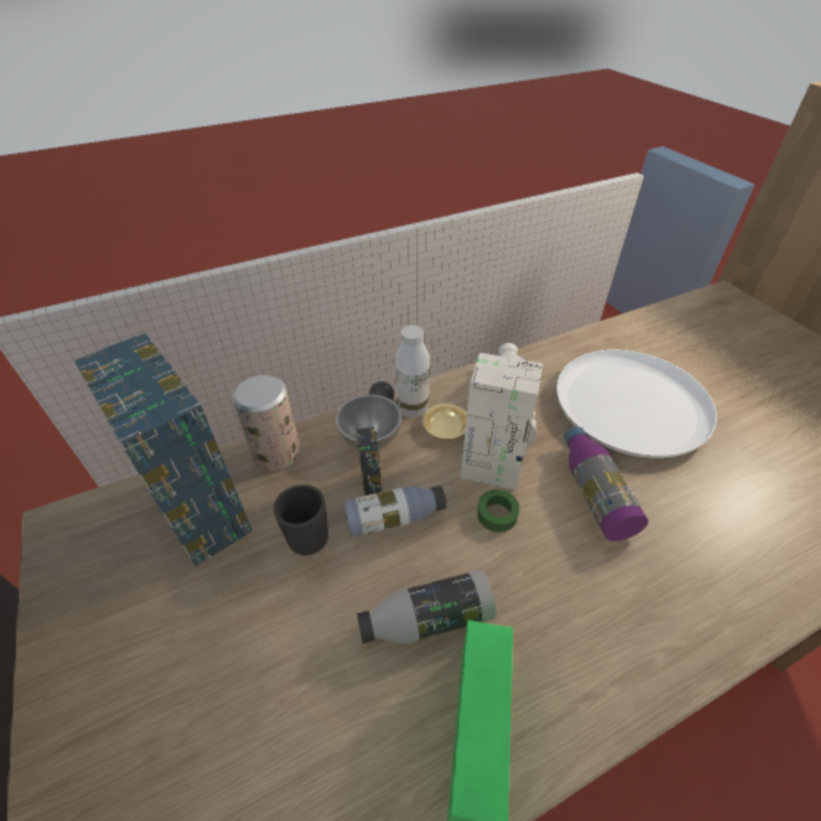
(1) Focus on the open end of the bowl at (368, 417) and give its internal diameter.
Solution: 85 mm
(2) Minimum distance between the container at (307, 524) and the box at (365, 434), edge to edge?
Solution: 58 mm
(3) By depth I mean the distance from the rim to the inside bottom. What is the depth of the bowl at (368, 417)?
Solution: 46 mm
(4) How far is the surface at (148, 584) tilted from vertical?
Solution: 90 degrees
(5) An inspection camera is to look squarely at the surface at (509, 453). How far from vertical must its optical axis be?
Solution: 90 degrees
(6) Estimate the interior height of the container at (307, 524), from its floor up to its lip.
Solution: 67 mm
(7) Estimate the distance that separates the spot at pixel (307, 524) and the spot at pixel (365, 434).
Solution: 128 mm
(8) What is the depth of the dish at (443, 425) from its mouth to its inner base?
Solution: 11 mm
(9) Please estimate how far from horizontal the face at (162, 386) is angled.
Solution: 0 degrees
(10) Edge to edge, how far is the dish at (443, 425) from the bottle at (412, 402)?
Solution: 7 mm
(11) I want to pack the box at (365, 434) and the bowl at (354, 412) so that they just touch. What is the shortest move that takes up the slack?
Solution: 14 mm
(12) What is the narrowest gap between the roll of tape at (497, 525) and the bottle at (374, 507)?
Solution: 40 mm
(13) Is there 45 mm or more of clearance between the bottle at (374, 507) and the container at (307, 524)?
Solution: no
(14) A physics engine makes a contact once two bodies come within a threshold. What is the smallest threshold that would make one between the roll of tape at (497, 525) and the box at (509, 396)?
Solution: 18 mm
